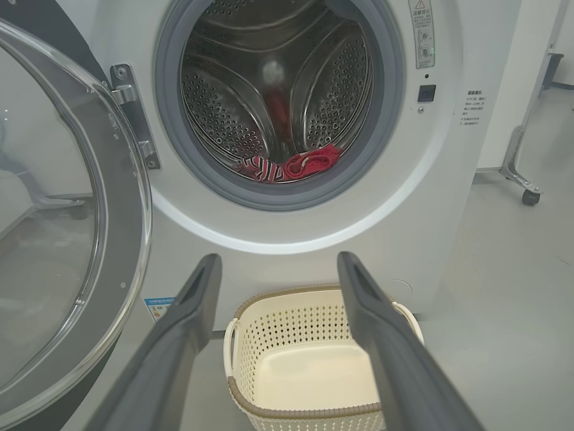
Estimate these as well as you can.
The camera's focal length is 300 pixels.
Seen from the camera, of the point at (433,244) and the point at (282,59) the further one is the point at (282,59).
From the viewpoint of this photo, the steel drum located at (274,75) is 62 cm away.
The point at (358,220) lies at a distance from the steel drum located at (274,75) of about 36 cm.
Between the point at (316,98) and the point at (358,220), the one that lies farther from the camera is the point at (316,98).
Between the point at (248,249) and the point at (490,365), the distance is 47 cm.
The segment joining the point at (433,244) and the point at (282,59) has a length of 45 cm.
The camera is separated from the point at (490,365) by 53 cm.
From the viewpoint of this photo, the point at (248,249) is 48 cm away.
